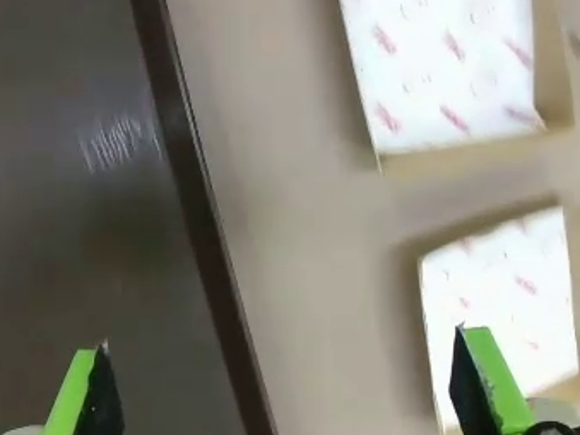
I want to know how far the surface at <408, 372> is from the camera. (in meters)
0.390 m

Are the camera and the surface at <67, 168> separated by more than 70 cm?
no

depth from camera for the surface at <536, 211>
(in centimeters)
38.5 cm

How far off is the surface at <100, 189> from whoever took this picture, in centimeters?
32.9 cm

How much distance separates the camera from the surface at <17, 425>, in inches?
13.7 in

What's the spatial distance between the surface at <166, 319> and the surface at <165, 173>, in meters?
0.085 m

